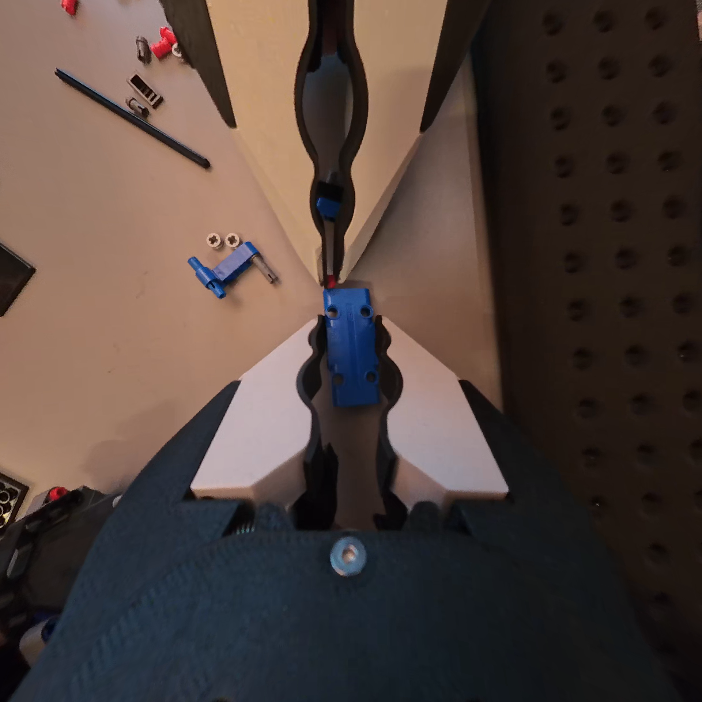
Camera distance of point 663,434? 12.8cm.
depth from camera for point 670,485 12.7cm.
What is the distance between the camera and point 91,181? 15.8cm.
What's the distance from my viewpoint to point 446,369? 9.8cm.
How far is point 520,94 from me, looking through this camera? 13.5cm.
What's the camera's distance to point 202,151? 15.6cm.
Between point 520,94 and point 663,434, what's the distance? 16.4cm.
